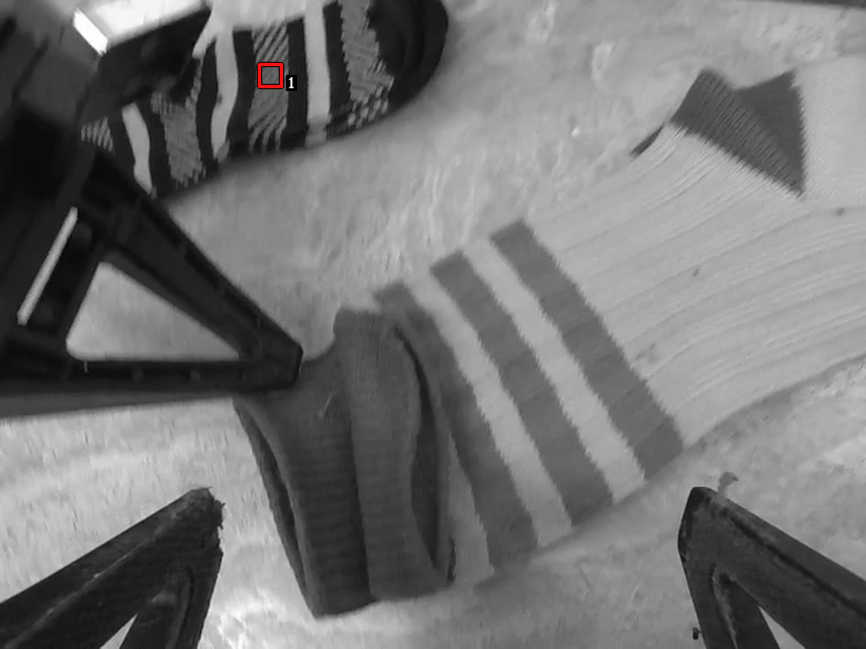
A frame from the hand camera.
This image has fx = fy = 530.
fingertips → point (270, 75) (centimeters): 22.9
